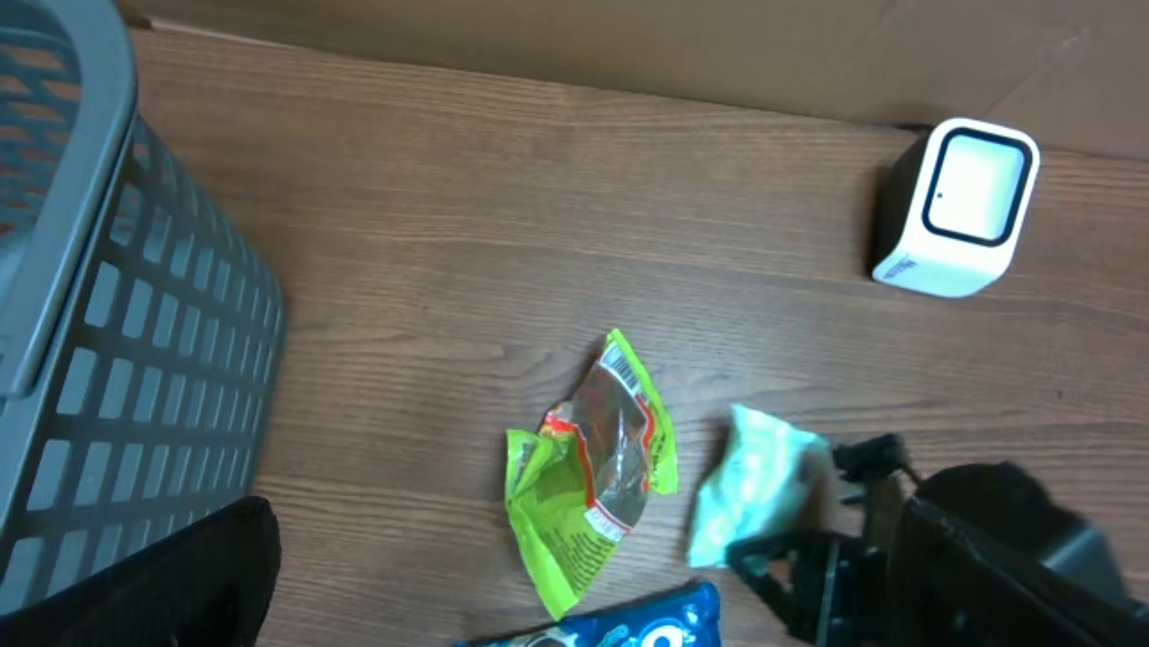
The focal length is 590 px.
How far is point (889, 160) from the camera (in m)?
0.546
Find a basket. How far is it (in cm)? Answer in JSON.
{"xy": [140, 299], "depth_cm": 26.8}
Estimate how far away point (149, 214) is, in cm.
26.5
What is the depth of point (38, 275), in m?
0.191
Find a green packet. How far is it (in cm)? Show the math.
Pixel: (587, 466)
Opposite edges: (517, 540), (662, 402)
Apparent span = sqrt((662 - 517)**2 + (540 - 402)**2) = 200 px
True span ~ 14.4 cm
Depth = focal length * true span / apparent span = 590 * 14.4 / 200 = 42.5 cm
